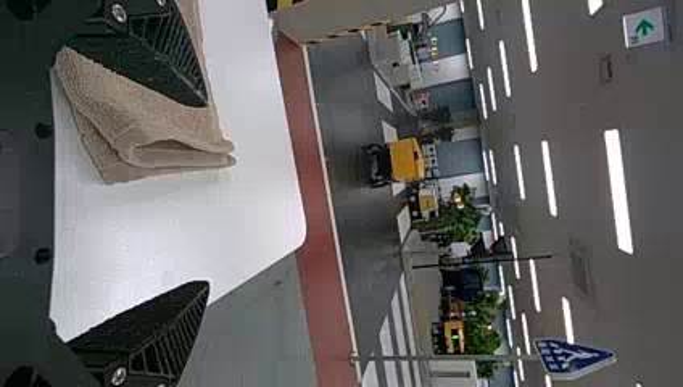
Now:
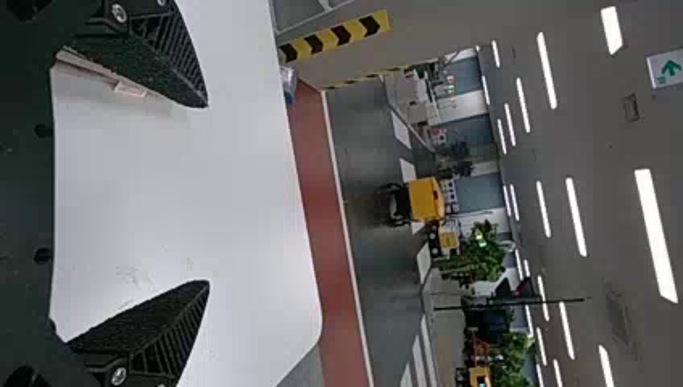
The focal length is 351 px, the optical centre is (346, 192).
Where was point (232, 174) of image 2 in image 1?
[223, 80]
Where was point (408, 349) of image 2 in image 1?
[387, 302]
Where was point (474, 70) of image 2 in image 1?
[458, 32]
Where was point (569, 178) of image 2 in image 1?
[544, 141]
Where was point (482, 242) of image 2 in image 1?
[460, 205]
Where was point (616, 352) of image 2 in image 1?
[577, 303]
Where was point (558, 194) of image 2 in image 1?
[533, 157]
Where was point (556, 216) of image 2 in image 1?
[531, 179]
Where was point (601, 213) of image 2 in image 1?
[572, 174]
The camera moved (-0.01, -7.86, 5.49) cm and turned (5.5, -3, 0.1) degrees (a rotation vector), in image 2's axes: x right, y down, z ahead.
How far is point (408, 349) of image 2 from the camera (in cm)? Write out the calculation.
Match in image 1: (387, 302)
Lens distortion: small
Corrected for the turn = (387, 302) rotated by (-5.5, 3, -0.1) degrees = (408, 341)
Parallax in y = 341 - 349 = -8 px, too small to triangulate
Depth ≈ 475.2 cm
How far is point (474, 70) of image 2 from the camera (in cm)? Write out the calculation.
Match in image 1: (458, 32)
Lens distortion: small
Corrected for the turn = (458, 32) rotated by (-5.5, 3, -0.1) degrees = (474, 68)
Parallax in y = 68 - 70 = -2 px, too small to triangulate
Depth ≈ 1356.1 cm
